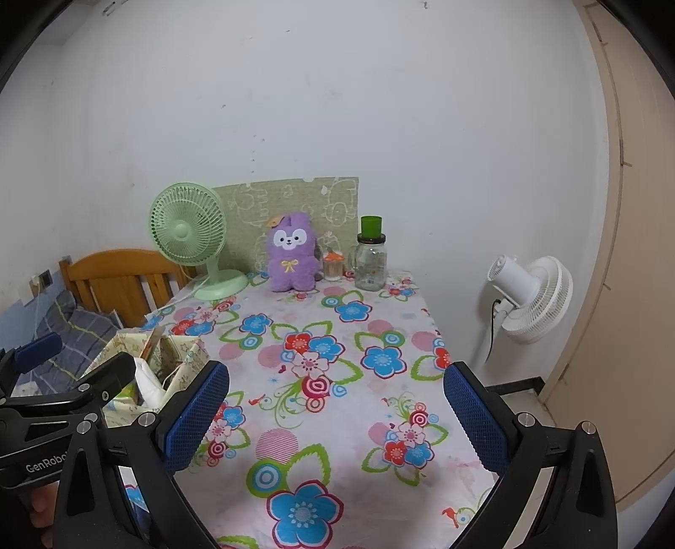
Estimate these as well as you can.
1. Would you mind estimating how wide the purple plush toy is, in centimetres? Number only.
12.5
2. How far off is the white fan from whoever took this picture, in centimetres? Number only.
58.1
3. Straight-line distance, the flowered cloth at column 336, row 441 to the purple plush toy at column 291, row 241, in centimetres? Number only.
50.7
